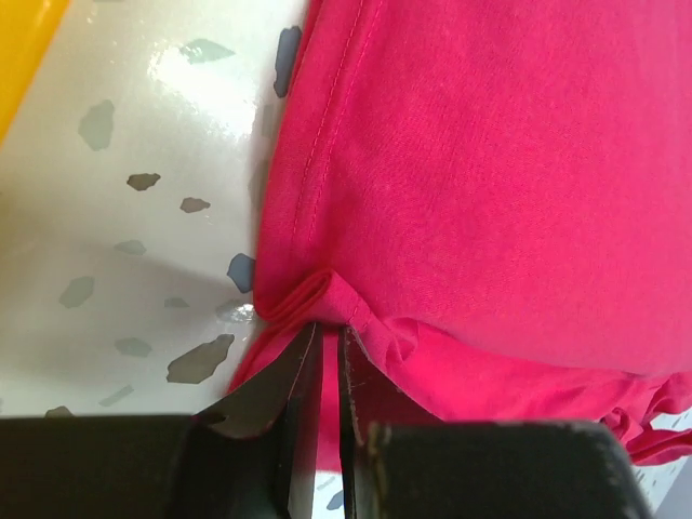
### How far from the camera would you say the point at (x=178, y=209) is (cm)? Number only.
13.2

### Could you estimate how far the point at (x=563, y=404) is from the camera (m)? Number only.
0.320

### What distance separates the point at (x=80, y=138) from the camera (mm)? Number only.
113

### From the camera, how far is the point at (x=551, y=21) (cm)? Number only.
16.1

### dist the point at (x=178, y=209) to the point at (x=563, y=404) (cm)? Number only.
31.3

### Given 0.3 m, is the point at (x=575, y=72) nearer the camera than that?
Yes.

